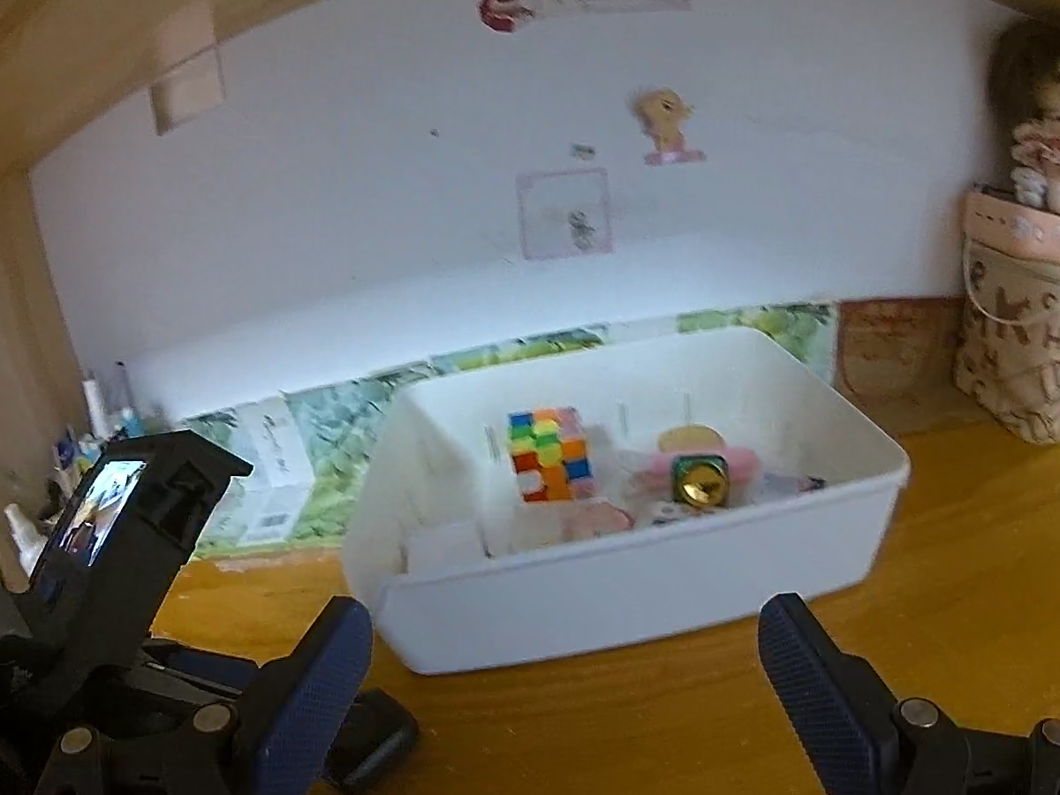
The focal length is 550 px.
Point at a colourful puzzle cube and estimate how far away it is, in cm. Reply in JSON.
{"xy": [547, 443], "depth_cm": 39.0}
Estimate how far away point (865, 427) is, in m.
0.30
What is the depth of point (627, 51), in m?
0.34
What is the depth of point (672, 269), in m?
0.43
